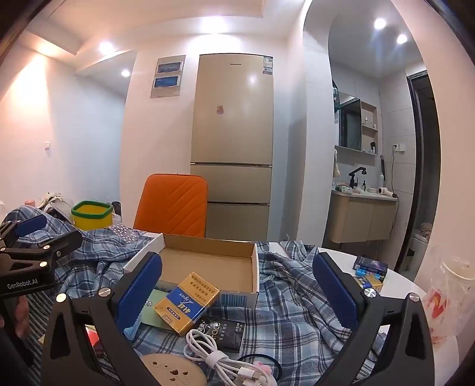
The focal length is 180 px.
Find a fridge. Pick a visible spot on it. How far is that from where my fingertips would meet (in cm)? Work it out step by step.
Where the fingertips would meet: at (238, 250), depth ≈ 12.9 cm
Fridge: at (233, 114), depth ≈ 105.8 cm
Forward = object depth − fingertip depth = 105.8 − 12.9 = 92.9 cm
Right of the fingertips ≈ -2.6 cm
Down from the fingertips ≈ -57.6 cm
Distance = √(forward² + right² + down²) = √(92.9² + (-2.6)² + (-57.6)²) = 109.3 cm
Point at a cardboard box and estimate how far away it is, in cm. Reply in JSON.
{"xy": [228, 264], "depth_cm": 39.5}
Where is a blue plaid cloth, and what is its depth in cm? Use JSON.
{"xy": [292, 324], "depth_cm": 20.2}
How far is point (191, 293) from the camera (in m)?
0.225
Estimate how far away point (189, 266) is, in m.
0.371
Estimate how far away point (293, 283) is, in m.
0.311
